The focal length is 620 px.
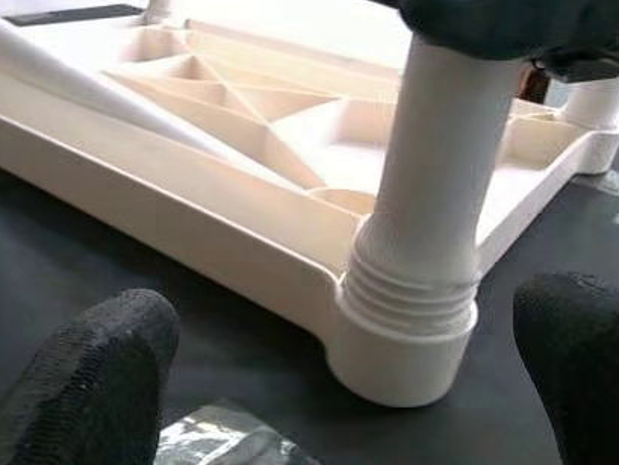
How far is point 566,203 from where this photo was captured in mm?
450

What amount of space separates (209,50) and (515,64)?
1.523 feet

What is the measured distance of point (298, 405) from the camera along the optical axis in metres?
0.231

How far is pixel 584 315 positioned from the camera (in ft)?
0.272

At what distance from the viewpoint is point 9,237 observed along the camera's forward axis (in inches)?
12.25

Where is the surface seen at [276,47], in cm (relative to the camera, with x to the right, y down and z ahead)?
(-3.0, -16.9, 57.2)

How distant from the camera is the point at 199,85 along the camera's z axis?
1.506ft

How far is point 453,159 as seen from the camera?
0.197 meters

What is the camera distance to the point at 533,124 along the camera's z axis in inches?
19.31

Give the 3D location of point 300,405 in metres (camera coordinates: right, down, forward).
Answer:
(-0.003, 0.065, 0.232)

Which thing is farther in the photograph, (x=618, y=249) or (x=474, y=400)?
(x=618, y=249)

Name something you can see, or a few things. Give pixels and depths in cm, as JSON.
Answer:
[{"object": "socket", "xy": [406, 330], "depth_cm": 22.0}]

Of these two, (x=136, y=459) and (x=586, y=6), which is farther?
(x=586, y=6)

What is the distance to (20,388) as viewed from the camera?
69 mm

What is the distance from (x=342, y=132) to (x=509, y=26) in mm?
315

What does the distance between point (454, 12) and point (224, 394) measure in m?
0.153

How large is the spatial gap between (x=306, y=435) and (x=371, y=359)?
0.117 feet

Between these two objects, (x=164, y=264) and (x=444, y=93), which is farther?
(x=164, y=264)
